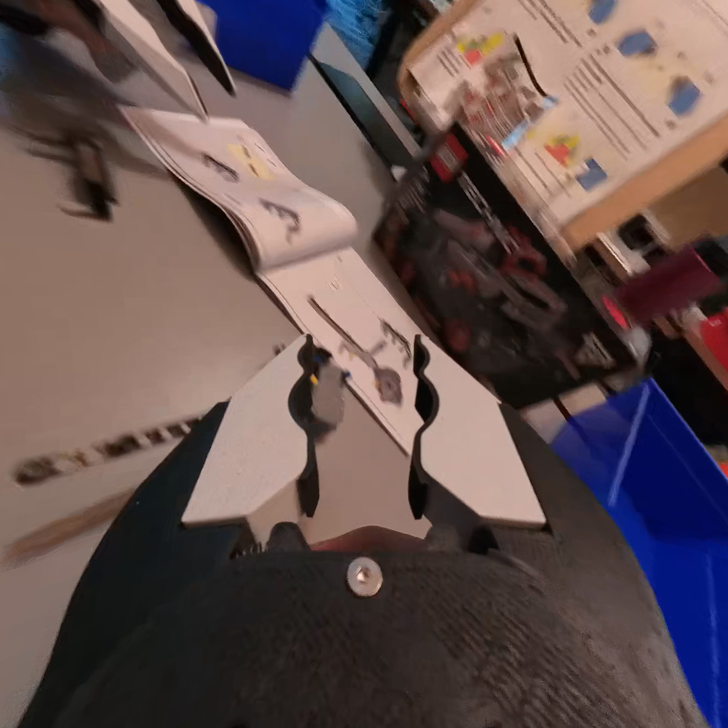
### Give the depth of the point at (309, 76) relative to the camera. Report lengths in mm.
493 millimetres

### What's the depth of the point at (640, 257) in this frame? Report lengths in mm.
1625 millimetres

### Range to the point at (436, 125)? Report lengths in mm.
376 millimetres

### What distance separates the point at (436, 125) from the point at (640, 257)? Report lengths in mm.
1885 millimetres

